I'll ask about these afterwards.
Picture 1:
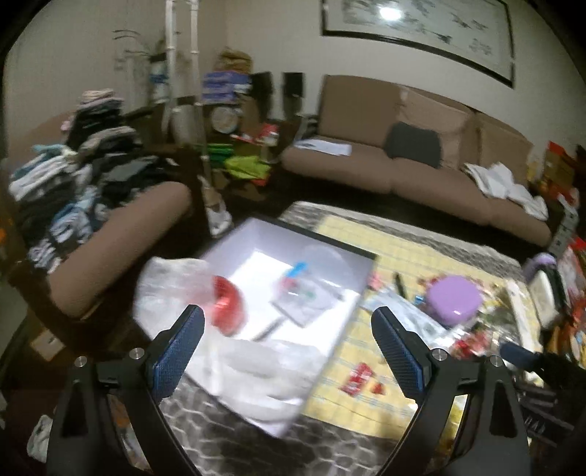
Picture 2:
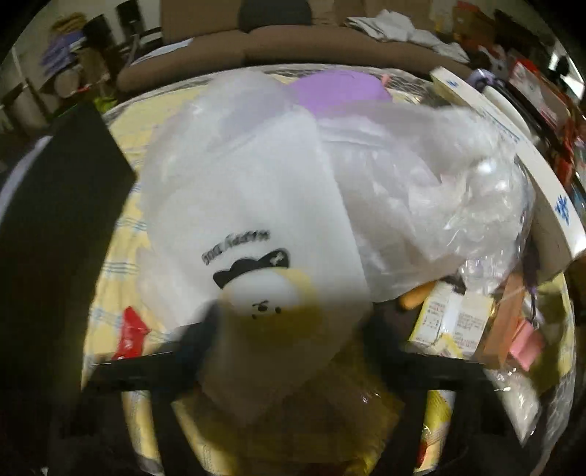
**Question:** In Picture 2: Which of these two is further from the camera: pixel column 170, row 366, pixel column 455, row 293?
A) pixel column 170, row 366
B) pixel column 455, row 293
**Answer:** B)

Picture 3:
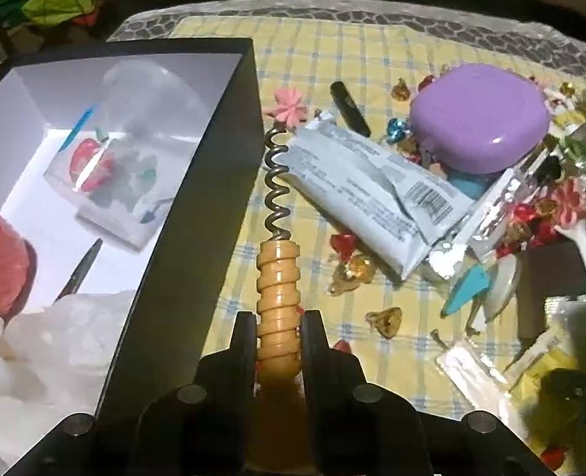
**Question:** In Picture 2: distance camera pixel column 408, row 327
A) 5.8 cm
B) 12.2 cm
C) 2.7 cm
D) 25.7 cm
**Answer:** B)

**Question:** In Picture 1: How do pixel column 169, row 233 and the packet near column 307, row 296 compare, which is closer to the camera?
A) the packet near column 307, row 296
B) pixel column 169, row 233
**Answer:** A)

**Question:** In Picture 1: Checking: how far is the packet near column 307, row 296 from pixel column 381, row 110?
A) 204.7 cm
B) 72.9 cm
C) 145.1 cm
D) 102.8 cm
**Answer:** C)

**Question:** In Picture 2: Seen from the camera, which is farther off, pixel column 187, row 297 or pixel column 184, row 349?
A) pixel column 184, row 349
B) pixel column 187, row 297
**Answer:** B)

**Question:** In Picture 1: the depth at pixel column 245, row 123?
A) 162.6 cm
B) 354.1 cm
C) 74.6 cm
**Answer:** A)

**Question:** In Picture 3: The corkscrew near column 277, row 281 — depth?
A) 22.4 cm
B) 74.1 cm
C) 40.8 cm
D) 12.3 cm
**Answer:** D)

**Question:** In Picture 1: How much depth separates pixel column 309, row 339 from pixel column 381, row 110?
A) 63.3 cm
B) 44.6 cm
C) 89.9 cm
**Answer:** C)

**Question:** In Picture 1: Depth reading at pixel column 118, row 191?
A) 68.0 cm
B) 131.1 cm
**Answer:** A)

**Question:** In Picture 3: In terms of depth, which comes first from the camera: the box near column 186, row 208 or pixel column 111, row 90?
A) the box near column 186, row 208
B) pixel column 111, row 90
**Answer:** A)

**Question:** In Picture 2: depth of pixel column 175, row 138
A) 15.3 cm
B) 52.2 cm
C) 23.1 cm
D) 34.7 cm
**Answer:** A)

